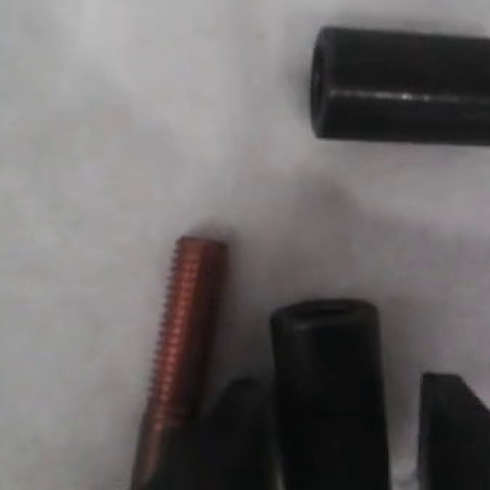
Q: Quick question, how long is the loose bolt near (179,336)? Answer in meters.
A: About 0.034 m, I think.
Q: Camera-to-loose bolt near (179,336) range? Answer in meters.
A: Maybe 0.114 m.
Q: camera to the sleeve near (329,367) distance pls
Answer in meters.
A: 0.108 m, roughly.
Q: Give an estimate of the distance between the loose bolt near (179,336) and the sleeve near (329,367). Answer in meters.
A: Just about 0.025 m.
